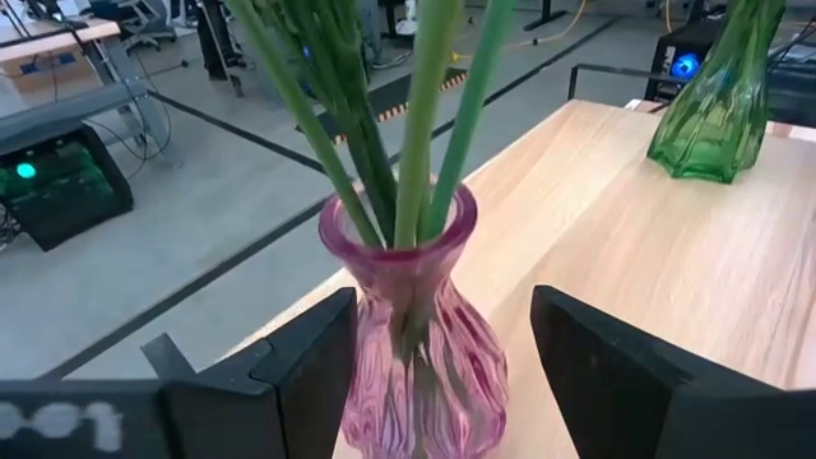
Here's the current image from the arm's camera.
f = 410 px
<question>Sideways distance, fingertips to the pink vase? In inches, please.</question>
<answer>0.2 inches to the left</answer>
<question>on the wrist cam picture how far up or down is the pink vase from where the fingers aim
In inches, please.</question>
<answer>1.0 inches down</answer>
